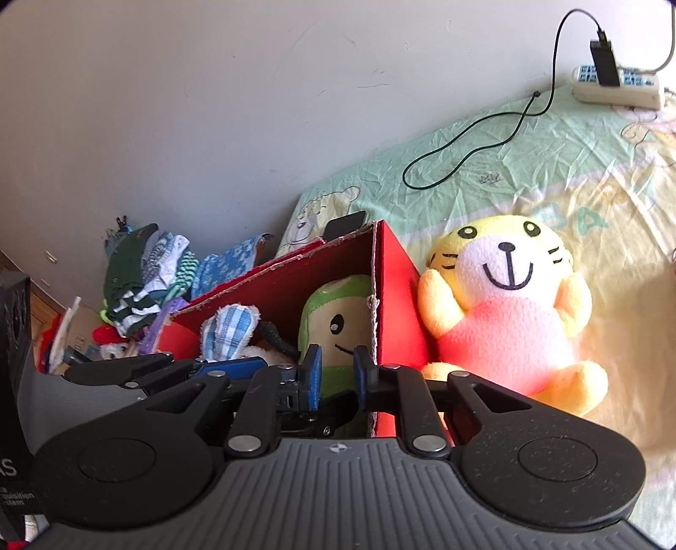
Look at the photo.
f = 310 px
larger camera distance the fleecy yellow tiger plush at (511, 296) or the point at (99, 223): the point at (99, 223)
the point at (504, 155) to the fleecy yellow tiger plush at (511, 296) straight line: 0.281 meters
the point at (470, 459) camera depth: 0.049 meters
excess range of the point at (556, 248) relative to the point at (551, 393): 0.048 meters
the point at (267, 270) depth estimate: 0.263 meters
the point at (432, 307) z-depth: 0.205 meters
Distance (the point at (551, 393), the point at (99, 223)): 1.257 meters
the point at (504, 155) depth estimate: 0.369 meters
